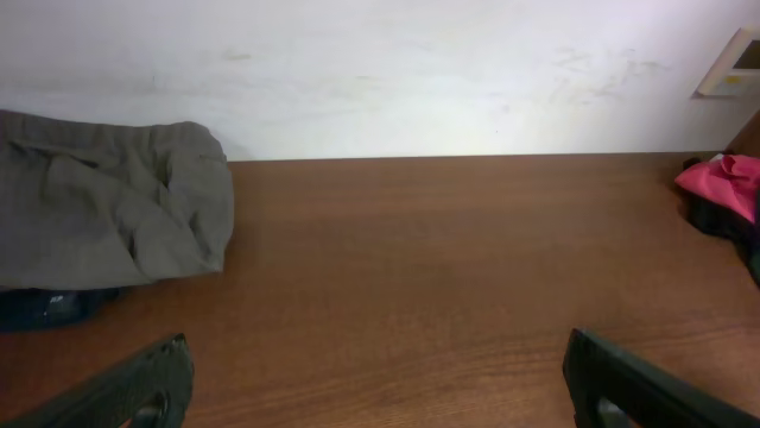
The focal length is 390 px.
Input: How far off are the gripper fingertips from the grey garment at x=116, y=190? No need to be exact.
Output: 0.45 m
